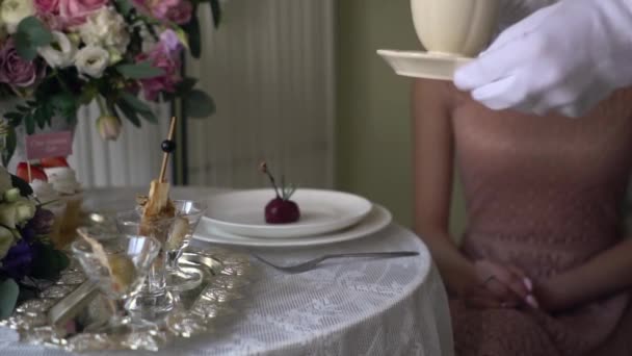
Looking at the white dinner plate located at [326, 238] and the glass dessert cup located at [155, 279], the one that is larger in reality is the white dinner plate.
The distance separating the white dinner plate located at [326, 238] and the silver fork located at [342, 255] is roughly 0.06 metres.
The true width of the red cherry dessert located at [281, 202] is 0.05 metres.
Looking at the red cherry dessert located at [281, 202] and the wooden skewer, what sits nearer the lens is the wooden skewer.
Measured end to end, the red cherry dessert located at [281, 202] is approximately 0.08 metres.
